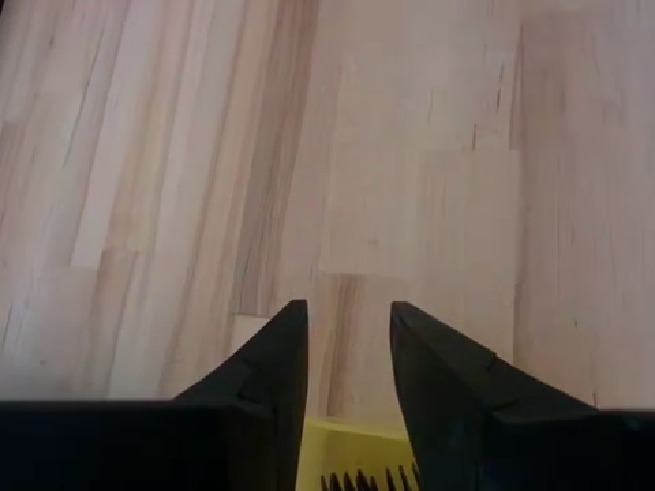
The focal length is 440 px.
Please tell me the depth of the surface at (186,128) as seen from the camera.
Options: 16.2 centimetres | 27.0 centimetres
27.0 centimetres
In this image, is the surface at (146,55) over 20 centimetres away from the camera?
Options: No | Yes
Yes
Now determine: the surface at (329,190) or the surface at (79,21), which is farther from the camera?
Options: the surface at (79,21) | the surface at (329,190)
the surface at (79,21)
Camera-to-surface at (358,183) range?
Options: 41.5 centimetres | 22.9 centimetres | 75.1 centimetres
22.9 centimetres
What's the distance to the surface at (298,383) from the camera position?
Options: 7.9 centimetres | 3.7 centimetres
7.9 centimetres
